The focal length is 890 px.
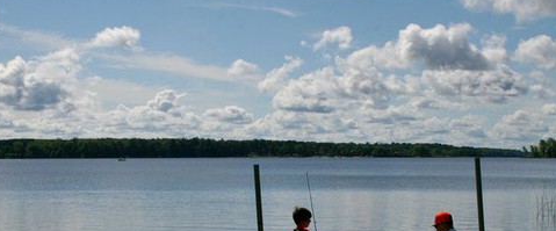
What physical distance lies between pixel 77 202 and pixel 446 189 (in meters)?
29.0

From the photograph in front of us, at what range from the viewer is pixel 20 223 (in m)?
39.3

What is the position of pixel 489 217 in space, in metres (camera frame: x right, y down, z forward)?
(9.64, 4.66, 40.20)

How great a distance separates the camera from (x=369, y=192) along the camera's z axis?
64.2m

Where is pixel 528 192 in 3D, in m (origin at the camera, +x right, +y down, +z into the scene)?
(17.87, 5.46, 62.79)

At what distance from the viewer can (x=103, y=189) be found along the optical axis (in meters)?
72.8

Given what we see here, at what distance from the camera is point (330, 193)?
209 ft

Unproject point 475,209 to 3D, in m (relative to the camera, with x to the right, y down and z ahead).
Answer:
(10.35, 4.93, 46.24)

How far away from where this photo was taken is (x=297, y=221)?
12728 millimetres

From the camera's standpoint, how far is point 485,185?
76751mm

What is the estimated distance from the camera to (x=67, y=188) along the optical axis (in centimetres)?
7496

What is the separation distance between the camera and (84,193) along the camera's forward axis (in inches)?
2608

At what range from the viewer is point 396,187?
71.9 m
